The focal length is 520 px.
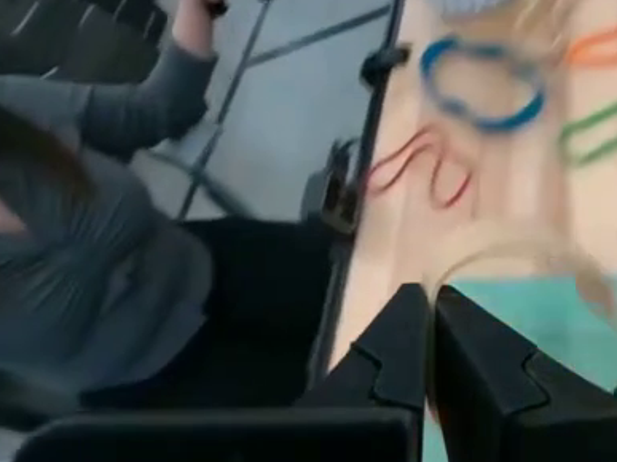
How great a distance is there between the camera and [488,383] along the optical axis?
0.064m

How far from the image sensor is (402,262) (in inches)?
16.28

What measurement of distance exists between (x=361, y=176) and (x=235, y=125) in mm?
2193

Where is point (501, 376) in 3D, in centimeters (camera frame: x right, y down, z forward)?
(2.5, 1.9, 6.4)

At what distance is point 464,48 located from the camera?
0.477 m

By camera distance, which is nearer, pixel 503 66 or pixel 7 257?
pixel 503 66

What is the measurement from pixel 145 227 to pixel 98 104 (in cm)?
21.1

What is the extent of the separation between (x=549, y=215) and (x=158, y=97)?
2.190 ft

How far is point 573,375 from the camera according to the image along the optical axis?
6.4 cm

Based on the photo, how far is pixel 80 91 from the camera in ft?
2.644

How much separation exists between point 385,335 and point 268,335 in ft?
2.314

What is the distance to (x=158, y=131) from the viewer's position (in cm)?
86.0

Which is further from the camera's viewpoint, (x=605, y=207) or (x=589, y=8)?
(x=589, y=8)

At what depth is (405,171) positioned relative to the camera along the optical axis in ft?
1.494

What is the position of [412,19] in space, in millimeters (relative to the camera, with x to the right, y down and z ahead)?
(114, -232, 550)

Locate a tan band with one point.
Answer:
(611,309)

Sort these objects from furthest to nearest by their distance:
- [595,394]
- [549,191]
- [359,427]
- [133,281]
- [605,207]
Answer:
1. [133,281]
2. [549,191]
3. [605,207]
4. [595,394]
5. [359,427]

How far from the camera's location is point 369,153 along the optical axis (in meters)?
0.498
